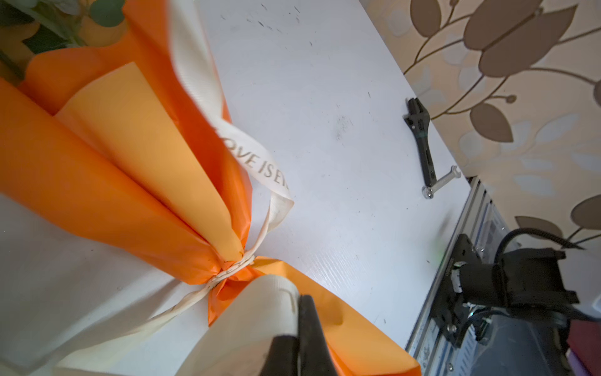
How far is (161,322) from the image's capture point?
0.174m

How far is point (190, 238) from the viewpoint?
15.1 centimetres

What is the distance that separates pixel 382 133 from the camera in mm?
401

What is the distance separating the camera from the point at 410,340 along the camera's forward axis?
0.996ft

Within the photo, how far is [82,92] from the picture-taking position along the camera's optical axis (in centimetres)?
12.0

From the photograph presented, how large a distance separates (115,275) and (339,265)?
23.0 centimetres

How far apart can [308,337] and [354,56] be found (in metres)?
0.476

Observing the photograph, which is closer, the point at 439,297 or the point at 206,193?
the point at 206,193

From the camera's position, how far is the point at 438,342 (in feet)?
1.064

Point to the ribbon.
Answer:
(260, 163)

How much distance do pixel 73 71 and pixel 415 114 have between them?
0.512m

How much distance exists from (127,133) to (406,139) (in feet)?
1.492

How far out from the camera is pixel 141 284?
6.95 inches

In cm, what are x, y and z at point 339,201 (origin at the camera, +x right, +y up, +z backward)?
(5.8, -1.8, -30.5)

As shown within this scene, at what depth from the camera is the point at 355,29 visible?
45.6cm

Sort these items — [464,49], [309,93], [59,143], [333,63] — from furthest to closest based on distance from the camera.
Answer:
1. [464,49]
2. [333,63]
3. [309,93]
4. [59,143]

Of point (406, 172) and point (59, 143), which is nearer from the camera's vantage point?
point (59, 143)

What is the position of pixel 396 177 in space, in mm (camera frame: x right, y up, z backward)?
(178, 18, -384)
